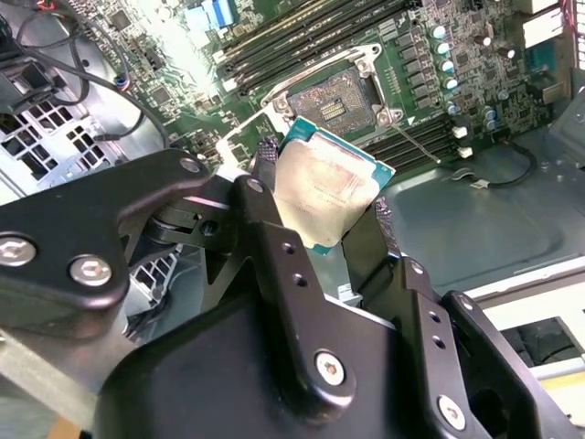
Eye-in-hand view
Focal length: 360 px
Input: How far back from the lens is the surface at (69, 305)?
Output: About 56 mm
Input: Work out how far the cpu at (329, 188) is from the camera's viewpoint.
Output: About 142 mm
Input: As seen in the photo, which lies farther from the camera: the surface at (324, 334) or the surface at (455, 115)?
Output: The surface at (455, 115)
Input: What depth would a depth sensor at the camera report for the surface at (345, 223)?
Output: About 148 mm
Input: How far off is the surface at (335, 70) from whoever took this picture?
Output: About 280 mm
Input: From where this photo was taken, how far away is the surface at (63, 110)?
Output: About 307 mm
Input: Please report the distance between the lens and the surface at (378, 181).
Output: About 143 mm
